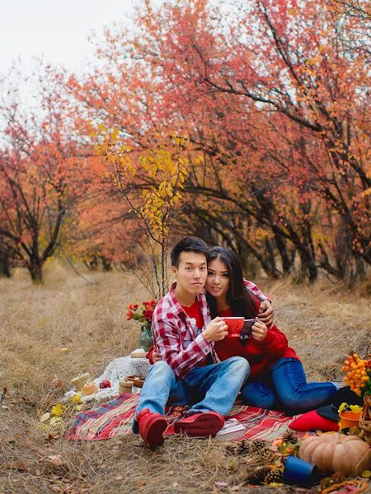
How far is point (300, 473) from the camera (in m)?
2.75
